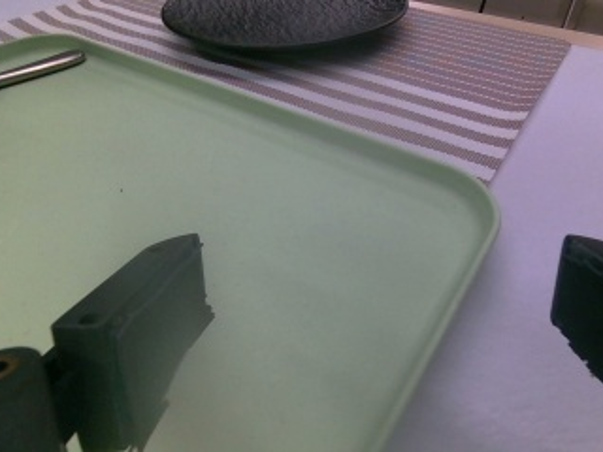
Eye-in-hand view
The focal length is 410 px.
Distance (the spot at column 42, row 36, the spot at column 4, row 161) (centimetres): 16.1
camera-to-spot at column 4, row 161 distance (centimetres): 23.8
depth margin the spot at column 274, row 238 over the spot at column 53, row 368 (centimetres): 11.9
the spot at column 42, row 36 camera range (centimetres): 34.2
